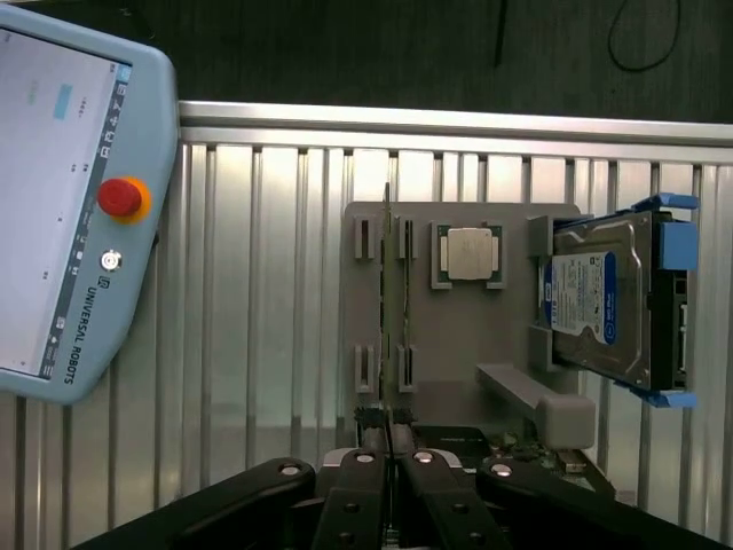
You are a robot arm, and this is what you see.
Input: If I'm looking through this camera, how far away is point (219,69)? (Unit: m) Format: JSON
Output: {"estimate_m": 1.212}
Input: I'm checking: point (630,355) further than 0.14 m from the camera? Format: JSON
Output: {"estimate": true}
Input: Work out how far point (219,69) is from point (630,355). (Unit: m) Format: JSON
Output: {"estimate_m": 1.258}
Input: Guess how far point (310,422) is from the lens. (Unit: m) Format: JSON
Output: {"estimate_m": 0.397}
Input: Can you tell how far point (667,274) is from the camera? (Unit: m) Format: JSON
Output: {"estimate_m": 0.249}
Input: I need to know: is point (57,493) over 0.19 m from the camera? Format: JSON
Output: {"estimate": true}
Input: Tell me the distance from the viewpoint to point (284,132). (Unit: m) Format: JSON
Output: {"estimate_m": 0.394}
